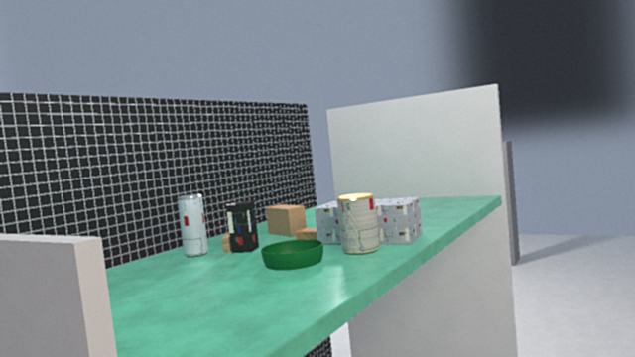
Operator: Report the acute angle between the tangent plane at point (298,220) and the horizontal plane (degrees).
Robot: 90
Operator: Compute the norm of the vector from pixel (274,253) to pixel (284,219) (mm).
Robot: 239
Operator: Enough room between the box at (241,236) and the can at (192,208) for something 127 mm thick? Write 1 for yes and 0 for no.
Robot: 0
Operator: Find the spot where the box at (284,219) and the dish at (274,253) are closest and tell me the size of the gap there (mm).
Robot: 201
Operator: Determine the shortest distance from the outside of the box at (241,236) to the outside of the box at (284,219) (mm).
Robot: 110
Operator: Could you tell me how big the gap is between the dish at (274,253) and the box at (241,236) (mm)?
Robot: 103
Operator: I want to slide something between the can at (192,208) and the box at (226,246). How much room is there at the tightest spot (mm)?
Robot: 37
